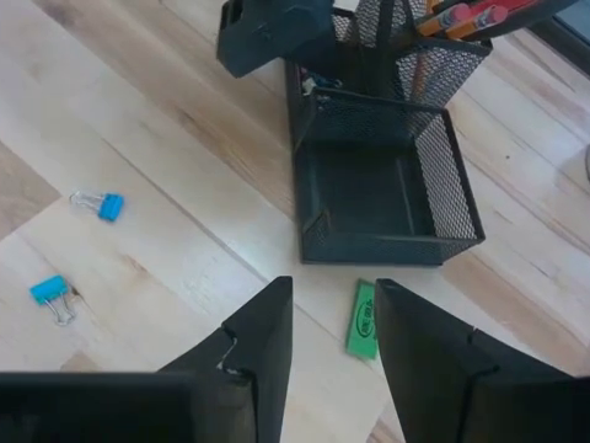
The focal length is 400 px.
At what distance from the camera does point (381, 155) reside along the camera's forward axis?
1.035 ft

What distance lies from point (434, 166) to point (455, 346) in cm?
24.6

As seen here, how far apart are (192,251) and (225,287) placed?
30 millimetres

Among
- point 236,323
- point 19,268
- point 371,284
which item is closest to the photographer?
point 236,323

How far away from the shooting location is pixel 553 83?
1.417 feet

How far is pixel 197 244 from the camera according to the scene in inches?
9.69

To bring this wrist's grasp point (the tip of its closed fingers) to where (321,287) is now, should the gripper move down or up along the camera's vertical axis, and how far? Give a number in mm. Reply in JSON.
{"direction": "down", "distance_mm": 23}

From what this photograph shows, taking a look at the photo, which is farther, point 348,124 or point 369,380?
point 348,124

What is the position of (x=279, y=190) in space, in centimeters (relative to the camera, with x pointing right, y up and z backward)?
(-1.1, 2.2, -27.9)

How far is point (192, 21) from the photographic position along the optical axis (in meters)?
0.323

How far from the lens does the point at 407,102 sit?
0.913 feet

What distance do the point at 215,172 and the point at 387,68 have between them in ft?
0.478

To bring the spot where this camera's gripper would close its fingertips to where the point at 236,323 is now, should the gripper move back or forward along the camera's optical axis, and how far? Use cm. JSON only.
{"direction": "back", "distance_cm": 3.4}

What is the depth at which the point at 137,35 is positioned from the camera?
0.301 m

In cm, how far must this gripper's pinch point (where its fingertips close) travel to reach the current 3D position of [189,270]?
14.9

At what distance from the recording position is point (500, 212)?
329 mm

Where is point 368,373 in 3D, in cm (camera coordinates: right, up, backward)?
(4.5, -9.3, -24.2)

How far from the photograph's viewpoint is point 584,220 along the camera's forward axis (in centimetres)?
35.3

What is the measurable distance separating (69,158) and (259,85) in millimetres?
148

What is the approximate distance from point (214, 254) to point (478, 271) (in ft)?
0.641

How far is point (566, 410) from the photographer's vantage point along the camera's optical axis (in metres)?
0.041

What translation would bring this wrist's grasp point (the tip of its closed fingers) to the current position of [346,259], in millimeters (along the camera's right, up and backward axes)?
(22, -5, -150)

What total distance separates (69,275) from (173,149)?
0.335 ft

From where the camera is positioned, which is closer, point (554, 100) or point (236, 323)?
point (236, 323)

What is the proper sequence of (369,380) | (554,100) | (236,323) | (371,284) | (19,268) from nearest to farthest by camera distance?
(236,323), (19,268), (369,380), (371,284), (554,100)

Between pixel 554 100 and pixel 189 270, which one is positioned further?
pixel 554 100

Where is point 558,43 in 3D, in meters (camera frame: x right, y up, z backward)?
(0.307, 0.207, -0.459)
